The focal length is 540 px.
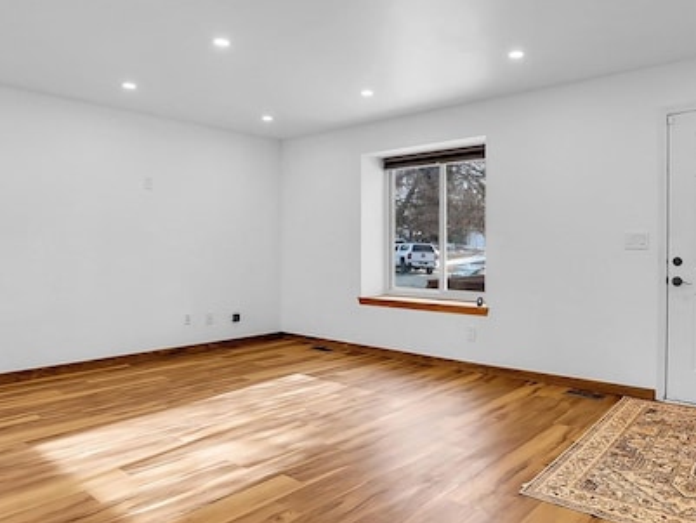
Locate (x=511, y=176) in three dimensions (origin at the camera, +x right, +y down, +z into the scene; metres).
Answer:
(1.46, -0.76, 4.64)

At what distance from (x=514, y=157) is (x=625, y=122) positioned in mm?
969

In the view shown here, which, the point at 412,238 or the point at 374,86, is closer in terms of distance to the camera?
the point at 374,86

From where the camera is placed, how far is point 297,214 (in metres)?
6.81

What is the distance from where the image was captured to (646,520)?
2136 millimetres

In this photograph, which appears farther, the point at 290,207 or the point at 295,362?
the point at 290,207

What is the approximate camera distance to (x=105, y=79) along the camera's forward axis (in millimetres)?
4683

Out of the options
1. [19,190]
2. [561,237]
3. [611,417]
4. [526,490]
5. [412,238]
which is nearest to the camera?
[526,490]

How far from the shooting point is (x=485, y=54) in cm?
373

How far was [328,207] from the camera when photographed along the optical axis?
21.0ft

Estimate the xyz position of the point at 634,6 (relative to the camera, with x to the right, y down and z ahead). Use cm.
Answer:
(163, -145, 288)

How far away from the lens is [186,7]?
3.25 meters

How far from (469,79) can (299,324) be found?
12.4 feet

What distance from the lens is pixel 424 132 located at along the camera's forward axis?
5380 millimetres

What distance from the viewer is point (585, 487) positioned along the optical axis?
2458 mm

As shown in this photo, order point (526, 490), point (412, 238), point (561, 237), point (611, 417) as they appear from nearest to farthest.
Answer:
point (526, 490), point (611, 417), point (561, 237), point (412, 238)

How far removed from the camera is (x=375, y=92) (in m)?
4.75

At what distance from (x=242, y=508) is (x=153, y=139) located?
443 cm

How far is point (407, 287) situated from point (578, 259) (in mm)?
2297

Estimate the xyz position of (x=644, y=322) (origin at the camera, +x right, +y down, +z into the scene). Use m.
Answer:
(2.26, 0.46, 3.83)

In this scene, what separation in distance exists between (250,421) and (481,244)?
2.85m

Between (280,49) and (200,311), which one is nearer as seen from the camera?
(280,49)

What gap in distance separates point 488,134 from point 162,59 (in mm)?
2732
